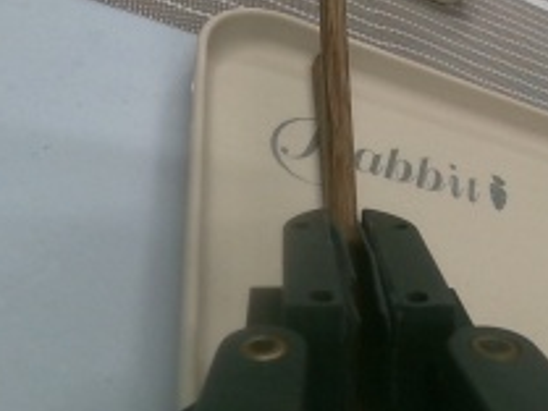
So how far away from us is the spot at pixel (14,140) in this picture? Use mm. Write numbers in words.
Answer:
One hundred forty-seven millimetres.
So how far away from us is the spot at pixel (444,365) in this picture? Use mm. Write numbers in words.
Answer:
Seventy-one millimetres.
So how far away from us is the spot at pixel (14,260) in this picture? Use mm. Write numbers in words.
Answer:
One hundred twenty-eight millimetres.
So how far away from us is the spot at pixel (297,273) in this picture? Use mm. Write numbers in words.
Answer:
Eighty-four millimetres.
